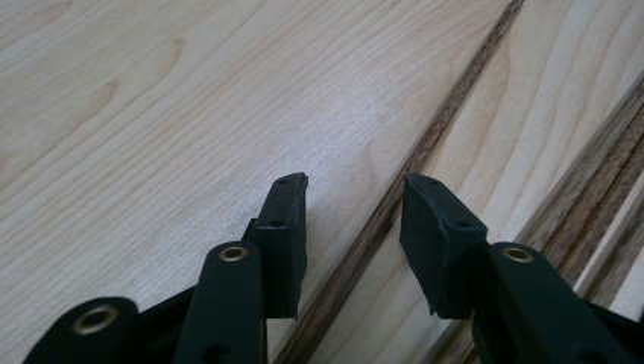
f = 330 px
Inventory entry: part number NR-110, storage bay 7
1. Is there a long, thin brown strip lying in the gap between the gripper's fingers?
Yes, a long, thin brown strip runs through the gap.
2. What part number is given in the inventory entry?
The part number is NR-110.
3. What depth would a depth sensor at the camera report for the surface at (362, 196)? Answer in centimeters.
about 15.6 cm
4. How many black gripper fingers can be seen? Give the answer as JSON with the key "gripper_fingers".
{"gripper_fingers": 2}
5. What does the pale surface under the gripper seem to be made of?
Light wood or wood-look laminate
